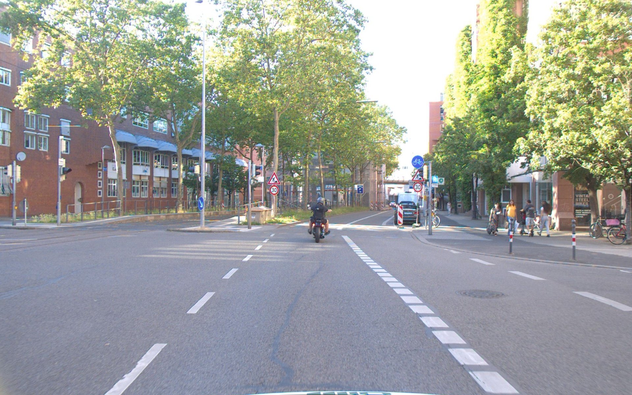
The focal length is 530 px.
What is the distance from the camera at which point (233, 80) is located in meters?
33.0

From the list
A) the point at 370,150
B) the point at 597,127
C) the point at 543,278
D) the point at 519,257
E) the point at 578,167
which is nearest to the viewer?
the point at 543,278

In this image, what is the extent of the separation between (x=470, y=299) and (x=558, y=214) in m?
23.1

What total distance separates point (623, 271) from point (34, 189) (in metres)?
50.3

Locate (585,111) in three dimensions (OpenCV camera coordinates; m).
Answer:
(11.16, -3.33, 22.47)

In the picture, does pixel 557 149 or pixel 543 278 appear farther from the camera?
pixel 557 149

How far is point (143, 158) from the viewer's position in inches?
2698

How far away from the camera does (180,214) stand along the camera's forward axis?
42.0m

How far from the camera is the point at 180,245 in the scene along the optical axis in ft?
55.5

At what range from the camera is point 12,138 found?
47.3 metres

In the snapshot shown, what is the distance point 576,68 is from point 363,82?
27267 mm

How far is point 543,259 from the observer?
14502 millimetres

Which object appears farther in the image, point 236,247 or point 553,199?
point 553,199

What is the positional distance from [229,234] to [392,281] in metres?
13.3

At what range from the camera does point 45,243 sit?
1752 cm

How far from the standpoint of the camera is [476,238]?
2222 centimetres

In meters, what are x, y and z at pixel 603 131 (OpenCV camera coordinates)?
(10.05, -2.14, 18.94)

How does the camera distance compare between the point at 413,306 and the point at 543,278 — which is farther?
the point at 543,278

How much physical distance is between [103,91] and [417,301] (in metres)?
35.2

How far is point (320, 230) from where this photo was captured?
18515 millimetres

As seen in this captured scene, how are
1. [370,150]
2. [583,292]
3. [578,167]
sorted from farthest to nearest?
1. [370,150]
2. [578,167]
3. [583,292]

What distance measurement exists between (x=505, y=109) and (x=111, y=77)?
961 inches

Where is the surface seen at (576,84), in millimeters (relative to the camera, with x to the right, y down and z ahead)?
(10954, -4488, 22818)
